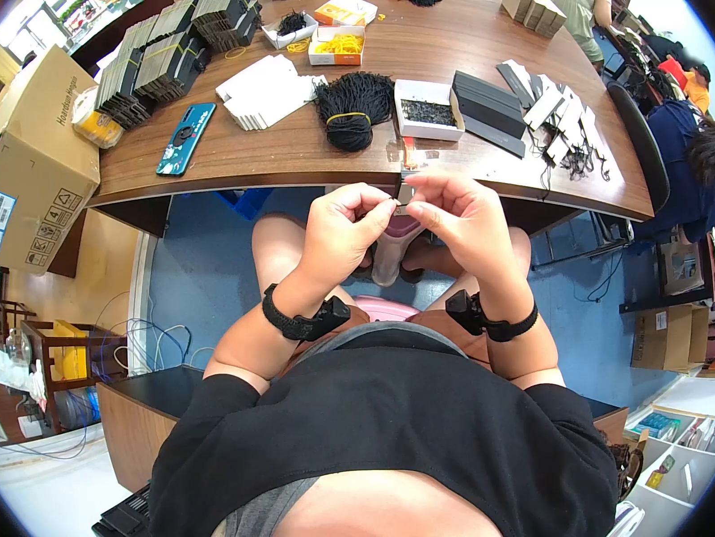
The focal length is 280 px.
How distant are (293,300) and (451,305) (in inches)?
7.51

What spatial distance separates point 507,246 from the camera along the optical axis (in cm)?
22.1

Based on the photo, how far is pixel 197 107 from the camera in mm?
398

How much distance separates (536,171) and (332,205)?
1.222ft

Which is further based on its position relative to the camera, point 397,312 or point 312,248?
point 397,312

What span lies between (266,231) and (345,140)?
0.27 metres

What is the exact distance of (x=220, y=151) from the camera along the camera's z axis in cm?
38.9

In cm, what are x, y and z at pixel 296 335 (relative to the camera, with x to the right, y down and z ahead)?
(-6.8, 7.5, 30.0)

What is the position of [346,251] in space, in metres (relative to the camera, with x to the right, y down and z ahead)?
(-0.009, -0.015, 0.244)

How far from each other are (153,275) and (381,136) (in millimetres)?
1333

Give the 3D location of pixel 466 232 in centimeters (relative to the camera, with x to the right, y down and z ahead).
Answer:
(9.4, -3.0, 22.4)

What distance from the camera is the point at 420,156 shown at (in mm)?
376

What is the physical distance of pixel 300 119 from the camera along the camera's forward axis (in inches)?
15.49

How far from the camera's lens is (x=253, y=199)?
1.05m

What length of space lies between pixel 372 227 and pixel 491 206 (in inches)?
4.23

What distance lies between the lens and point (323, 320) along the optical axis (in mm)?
335

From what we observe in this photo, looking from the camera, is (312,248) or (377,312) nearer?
(312,248)

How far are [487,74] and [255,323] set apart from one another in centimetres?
60.9

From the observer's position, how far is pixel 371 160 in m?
0.38

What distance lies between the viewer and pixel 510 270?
0.23 metres
